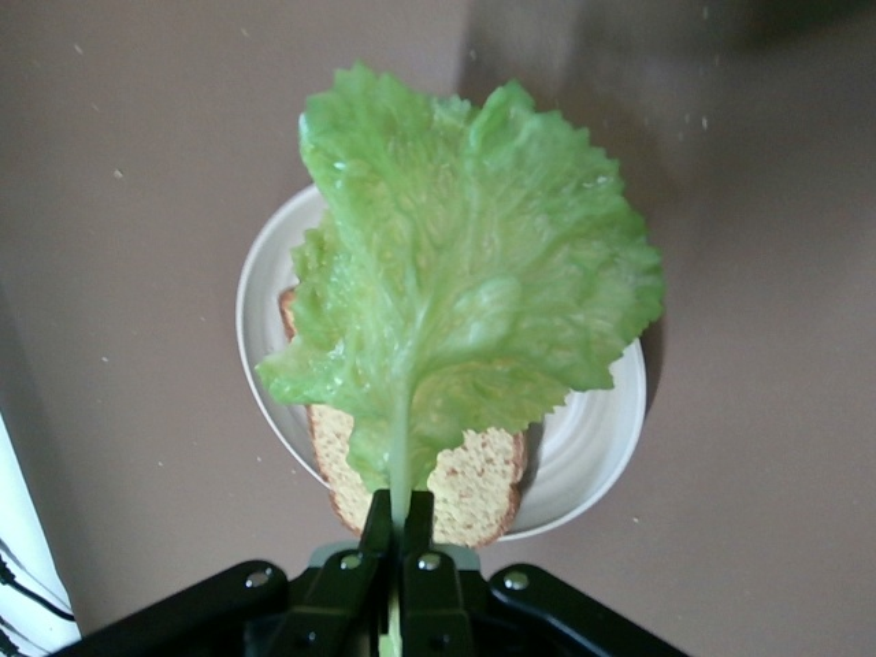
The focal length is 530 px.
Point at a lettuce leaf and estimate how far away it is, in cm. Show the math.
Position in the image: (466, 293)
Edges: (304, 403), (572, 126)
Apparent size = sqrt((572 - 304)^2 + (403 - 126)^2) = 385 px
Physical size: about 12.7 cm
Depth = focal length * physical size / apparent size = 530 * 12.7 / 385 = 17.5 cm
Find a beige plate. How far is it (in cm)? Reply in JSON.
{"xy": [589, 438], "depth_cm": 24.7}
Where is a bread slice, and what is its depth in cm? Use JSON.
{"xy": [479, 485], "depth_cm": 24.7}
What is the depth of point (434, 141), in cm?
16.2
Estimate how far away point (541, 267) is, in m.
0.164
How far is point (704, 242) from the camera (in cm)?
20.7
